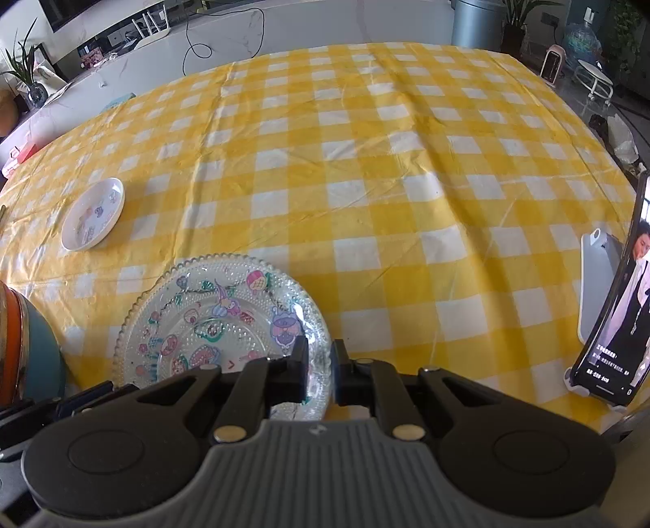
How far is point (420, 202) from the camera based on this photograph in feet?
0.76

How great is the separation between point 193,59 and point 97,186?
1.30 m

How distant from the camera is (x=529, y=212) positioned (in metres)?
0.22

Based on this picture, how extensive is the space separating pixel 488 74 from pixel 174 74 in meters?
1.46

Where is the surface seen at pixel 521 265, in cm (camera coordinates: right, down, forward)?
(15.3, -0.6, 19.5)

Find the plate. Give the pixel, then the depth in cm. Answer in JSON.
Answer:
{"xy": [211, 321], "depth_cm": 18.1}

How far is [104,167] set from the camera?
315 millimetres

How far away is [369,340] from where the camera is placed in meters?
0.18

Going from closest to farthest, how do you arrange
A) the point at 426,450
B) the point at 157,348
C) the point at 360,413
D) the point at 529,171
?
the point at 426,450 → the point at 360,413 → the point at 157,348 → the point at 529,171

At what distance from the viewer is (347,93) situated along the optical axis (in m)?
0.32

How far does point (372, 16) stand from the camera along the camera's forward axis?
1020 millimetres

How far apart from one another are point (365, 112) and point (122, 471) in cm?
34.1

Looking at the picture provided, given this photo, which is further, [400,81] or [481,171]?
[400,81]

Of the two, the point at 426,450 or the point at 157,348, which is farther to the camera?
the point at 157,348

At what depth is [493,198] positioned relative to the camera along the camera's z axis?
226 millimetres

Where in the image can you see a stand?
(592, 288)

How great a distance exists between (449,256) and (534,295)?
74 mm

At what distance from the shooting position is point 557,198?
221 millimetres

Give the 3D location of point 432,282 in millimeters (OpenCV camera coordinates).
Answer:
(76, 6, 198)
